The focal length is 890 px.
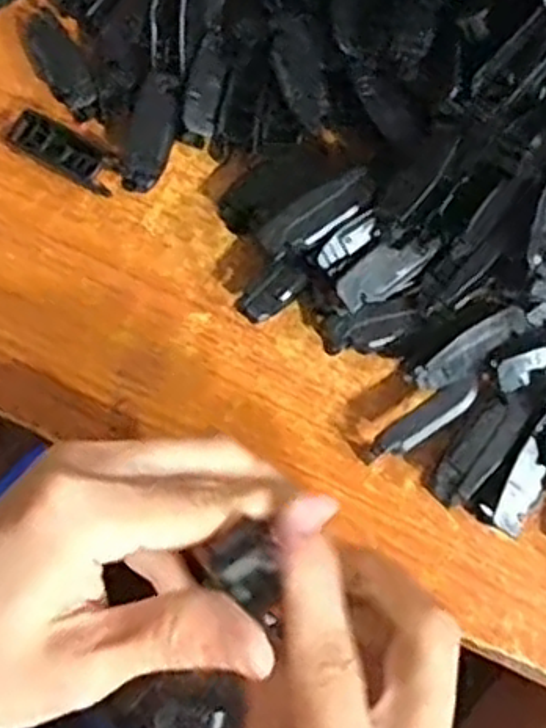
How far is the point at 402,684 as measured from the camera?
25.0 cm

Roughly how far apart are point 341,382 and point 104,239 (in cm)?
11.0

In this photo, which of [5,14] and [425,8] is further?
[5,14]

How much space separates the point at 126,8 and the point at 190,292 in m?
0.122

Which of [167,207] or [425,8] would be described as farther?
[167,207]

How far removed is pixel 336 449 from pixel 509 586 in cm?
7.8

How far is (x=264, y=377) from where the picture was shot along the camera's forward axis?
348 mm

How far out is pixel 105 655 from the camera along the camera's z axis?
0.241 meters

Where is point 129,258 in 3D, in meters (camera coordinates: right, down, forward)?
(-0.057, -0.043, 0.356)

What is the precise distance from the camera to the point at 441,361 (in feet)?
1.058

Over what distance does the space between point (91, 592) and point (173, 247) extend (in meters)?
0.152

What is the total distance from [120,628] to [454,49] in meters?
0.227

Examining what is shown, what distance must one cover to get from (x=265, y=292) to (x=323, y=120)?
2.82 inches

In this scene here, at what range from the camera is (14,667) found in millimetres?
241

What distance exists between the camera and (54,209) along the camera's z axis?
36.0 centimetres

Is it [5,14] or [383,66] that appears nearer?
[383,66]

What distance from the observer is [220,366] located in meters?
0.349

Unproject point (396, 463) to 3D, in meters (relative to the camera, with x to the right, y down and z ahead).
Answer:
(0.047, 0.037, 0.343)

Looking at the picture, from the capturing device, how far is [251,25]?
350 mm

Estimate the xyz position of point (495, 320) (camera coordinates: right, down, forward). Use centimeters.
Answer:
(8.3, -1.6, 33.0)

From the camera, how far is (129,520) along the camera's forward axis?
245mm
